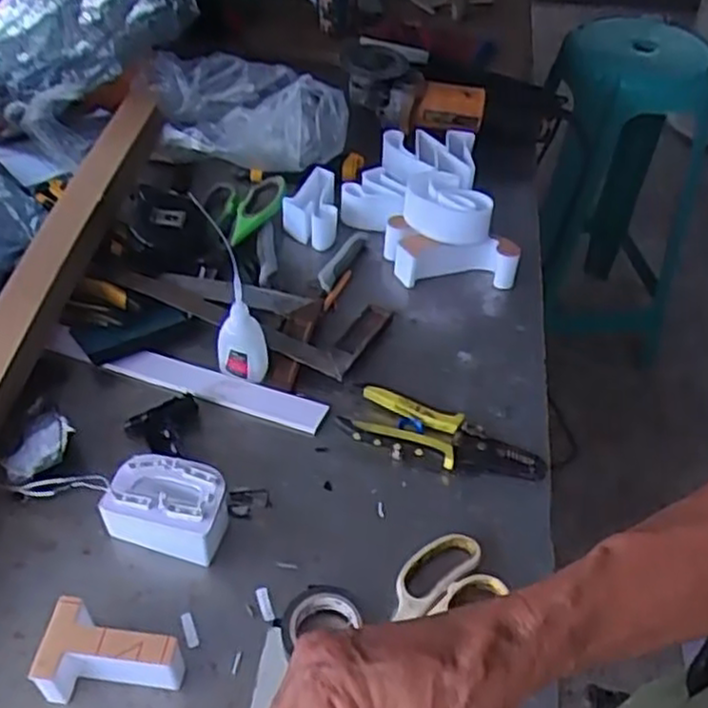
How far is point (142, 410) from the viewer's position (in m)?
0.639

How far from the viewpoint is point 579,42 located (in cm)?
131.3

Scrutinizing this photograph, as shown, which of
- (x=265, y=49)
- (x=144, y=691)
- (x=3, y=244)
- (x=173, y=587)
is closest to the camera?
(x=144, y=691)

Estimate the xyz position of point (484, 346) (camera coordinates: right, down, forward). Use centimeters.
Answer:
(12.7, -0.7, 72.8)

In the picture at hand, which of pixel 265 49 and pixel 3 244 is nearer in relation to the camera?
pixel 3 244

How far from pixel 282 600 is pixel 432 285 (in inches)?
15.21

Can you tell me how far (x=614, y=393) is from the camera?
1.684 meters

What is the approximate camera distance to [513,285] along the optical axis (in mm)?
785

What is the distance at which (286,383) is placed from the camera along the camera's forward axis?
0.670 metres

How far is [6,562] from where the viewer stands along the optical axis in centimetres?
54.5

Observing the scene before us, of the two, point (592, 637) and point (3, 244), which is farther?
point (3, 244)

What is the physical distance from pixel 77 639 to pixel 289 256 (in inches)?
18.15

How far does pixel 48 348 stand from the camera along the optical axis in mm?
681

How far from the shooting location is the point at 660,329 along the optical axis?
173.4 cm

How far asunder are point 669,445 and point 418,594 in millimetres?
1312

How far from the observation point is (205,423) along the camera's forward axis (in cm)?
64.6

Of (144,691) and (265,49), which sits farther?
(265,49)

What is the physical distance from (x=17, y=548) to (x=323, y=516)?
0.748 feet

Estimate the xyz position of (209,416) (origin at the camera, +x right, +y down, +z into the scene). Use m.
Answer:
(-0.125, 0.054, 0.649)

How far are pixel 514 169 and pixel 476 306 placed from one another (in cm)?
33.8

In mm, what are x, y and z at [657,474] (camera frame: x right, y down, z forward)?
(638, 253, 1573)

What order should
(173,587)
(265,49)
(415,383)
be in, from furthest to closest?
(265,49), (415,383), (173,587)

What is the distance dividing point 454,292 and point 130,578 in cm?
43.2
